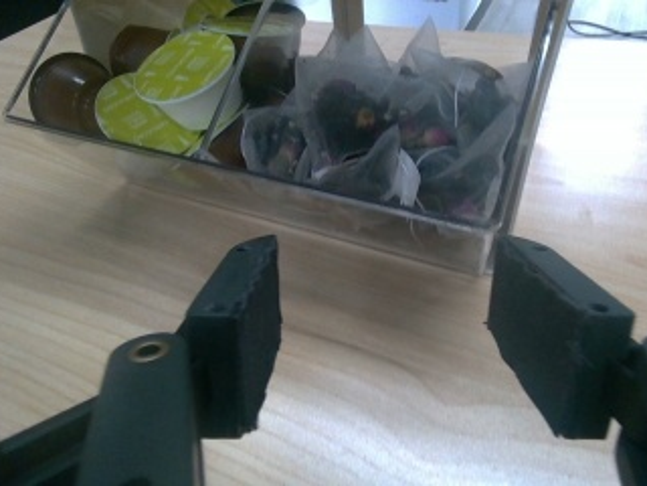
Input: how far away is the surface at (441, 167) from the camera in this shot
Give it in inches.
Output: Approx. 6.6 in.
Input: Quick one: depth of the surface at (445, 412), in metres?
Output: Approx. 0.183 m.
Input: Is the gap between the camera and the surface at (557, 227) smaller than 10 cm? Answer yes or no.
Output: No.
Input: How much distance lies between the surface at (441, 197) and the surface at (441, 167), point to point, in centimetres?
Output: Approx. 1.3 cm.
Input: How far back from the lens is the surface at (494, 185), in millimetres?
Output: Approx. 155 mm.
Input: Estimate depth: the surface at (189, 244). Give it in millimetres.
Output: Approx. 271 mm.
